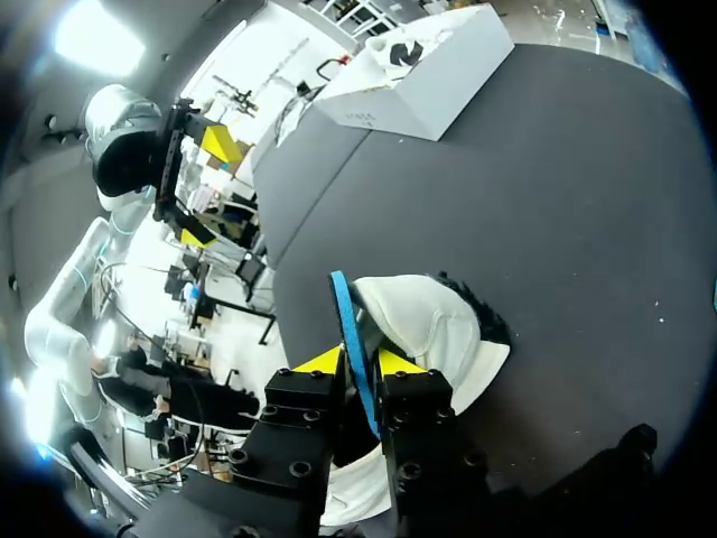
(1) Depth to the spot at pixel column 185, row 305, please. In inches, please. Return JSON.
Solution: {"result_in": 63.8}
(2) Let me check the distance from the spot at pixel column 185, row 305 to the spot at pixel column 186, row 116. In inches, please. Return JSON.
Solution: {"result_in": 81.2}
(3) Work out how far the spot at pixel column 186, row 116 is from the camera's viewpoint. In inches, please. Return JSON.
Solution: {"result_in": 5.6}
